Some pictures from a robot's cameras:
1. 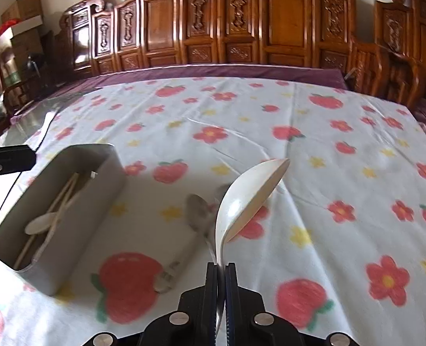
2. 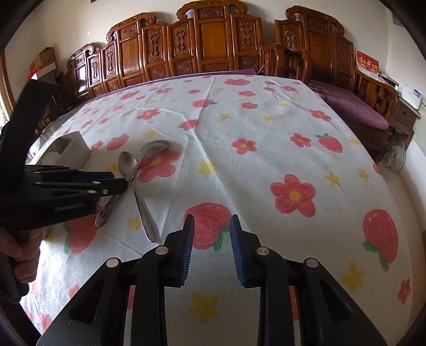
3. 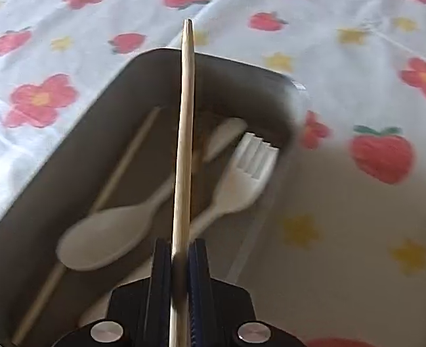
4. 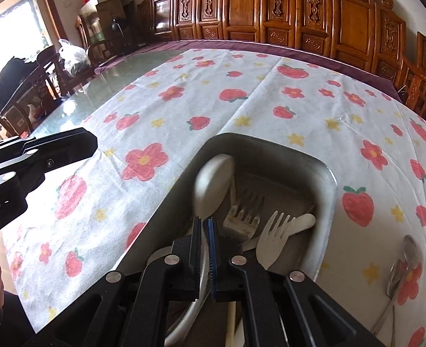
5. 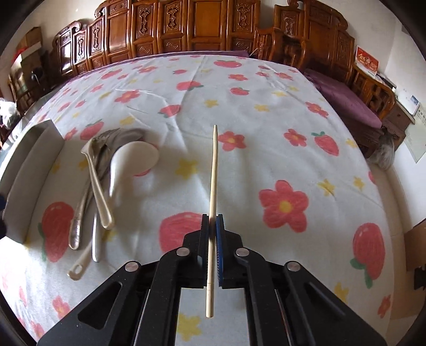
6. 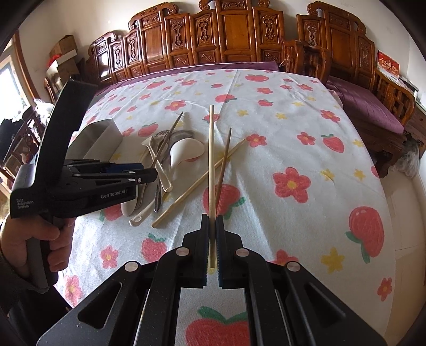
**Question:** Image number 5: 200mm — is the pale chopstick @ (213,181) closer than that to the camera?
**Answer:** Yep

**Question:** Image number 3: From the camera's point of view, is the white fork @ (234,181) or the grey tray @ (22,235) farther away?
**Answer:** The white fork

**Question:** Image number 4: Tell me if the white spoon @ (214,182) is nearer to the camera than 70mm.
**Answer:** Nope

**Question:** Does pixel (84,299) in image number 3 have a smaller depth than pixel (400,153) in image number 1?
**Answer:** Yep

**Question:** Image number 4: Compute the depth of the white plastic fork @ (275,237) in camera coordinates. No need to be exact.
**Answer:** Approx. 151mm

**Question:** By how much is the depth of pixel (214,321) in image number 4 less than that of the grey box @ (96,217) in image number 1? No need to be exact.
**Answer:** 149mm

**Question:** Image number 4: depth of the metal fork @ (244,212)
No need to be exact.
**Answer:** Approx. 166mm

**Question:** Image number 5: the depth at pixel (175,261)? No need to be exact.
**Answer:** Approx. 71mm

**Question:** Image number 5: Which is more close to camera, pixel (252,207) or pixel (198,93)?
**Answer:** Pixel (252,207)

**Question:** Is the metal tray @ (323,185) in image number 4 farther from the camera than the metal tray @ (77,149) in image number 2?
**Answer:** Nope

